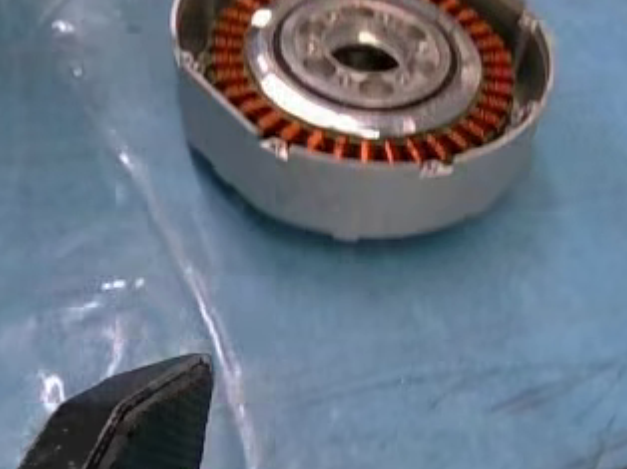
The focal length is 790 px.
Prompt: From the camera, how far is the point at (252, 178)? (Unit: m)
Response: 0.181 metres

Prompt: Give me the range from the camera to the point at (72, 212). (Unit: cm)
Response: 19.6 centimetres

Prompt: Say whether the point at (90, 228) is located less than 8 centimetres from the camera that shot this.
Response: no

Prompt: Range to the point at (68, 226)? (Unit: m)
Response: 0.193 metres

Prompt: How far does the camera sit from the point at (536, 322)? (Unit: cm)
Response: 18.4 centimetres

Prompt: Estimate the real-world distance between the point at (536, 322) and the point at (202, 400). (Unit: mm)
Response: 109 millimetres

